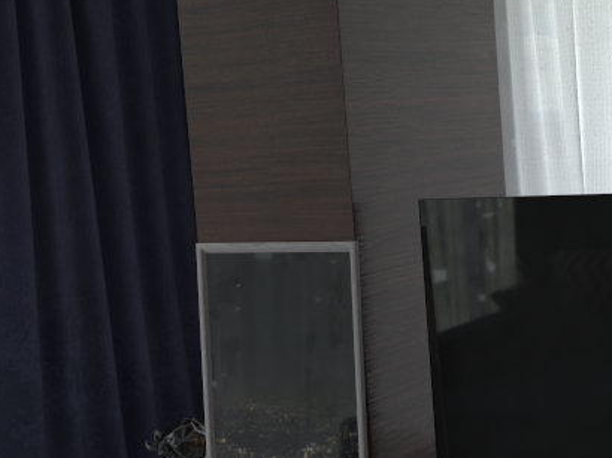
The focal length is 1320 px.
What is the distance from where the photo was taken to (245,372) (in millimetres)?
3434

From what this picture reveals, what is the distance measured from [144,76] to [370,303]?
6.69ft

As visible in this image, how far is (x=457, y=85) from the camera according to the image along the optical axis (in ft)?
11.9

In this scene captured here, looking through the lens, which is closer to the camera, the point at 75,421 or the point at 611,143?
the point at 611,143

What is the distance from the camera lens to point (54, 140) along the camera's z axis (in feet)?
15.4

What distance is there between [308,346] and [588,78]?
165cm

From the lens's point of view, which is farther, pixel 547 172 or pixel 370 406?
pixel 547 172

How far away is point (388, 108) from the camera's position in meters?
3.34

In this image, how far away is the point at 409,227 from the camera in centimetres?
341

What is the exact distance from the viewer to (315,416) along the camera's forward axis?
3.31 meters

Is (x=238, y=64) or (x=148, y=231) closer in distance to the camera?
(x=238, y=64)

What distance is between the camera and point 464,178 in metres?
3.65

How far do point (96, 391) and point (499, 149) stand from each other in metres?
1.84

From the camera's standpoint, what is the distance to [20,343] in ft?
14.9

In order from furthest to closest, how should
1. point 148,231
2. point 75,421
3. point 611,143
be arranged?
point 148,231, point 75,421, point 611,143

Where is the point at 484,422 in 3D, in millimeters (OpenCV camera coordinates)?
(440, 480, 3228)

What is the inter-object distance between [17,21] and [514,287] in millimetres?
2248

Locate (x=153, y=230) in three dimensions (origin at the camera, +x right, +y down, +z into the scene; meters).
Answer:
(-0.57, 0.01, 5.06)

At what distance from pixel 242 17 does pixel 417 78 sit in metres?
0.48

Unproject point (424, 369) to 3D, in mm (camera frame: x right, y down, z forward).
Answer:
(313, 370, 3462)

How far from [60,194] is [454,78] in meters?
1.69

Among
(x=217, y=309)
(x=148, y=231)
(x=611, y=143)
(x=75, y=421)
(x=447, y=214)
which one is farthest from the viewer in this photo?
(x=148, y=231)

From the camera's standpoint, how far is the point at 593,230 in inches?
118
